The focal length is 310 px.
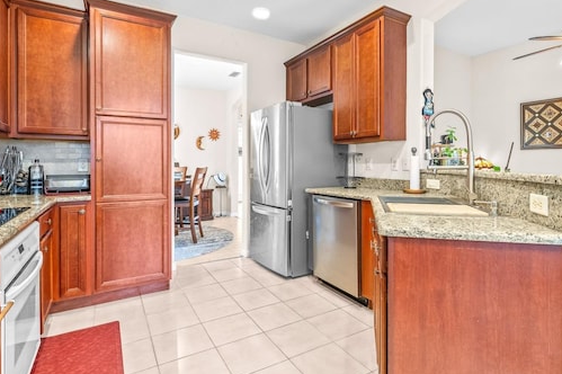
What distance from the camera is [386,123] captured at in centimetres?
263

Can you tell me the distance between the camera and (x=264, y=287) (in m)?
2.94

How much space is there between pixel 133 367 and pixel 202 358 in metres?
0.37

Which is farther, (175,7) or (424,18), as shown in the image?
(175,7)

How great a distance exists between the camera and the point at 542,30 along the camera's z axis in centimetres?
367

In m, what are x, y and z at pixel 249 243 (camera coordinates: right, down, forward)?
(-0.38, 0.68, 3.81)

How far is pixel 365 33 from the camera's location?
2.70 m

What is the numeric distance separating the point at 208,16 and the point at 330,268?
2.97 m

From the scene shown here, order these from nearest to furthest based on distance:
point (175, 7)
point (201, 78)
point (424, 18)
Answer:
point (424, 18) < point (175, 7) < point (201, 78)

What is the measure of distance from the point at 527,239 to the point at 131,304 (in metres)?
2.72

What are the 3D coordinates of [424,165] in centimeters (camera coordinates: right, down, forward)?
(127, -20, 267)

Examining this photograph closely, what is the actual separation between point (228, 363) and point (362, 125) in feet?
6.97

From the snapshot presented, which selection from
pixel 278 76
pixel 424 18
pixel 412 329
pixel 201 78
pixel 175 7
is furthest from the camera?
pixel 201 78

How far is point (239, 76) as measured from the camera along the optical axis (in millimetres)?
5662

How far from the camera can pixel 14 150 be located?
2628 mm

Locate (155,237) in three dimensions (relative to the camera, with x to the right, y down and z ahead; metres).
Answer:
(-1.09, 0.43, 2.74)

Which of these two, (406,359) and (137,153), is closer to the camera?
(406,359)

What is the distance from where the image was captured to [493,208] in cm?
147

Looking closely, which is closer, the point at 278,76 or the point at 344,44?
the point at 344,44

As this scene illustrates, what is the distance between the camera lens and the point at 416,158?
8.51 feet

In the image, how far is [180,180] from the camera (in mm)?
5095

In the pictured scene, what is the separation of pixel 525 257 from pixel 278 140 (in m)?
2.34

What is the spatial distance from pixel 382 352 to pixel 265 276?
207 cm
